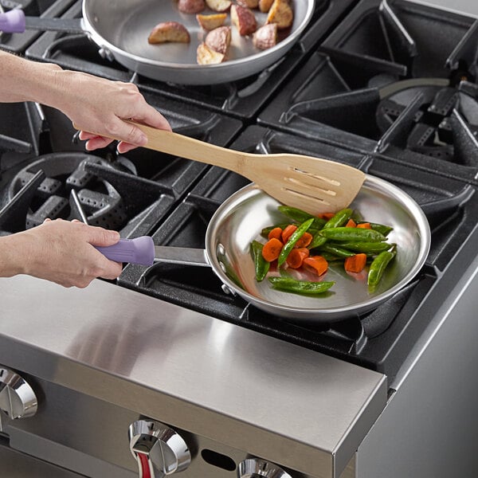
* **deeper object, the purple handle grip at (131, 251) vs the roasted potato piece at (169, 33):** the roasted potato piece
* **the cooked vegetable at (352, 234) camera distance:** 6 ft
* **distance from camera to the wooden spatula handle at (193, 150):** 6 ft
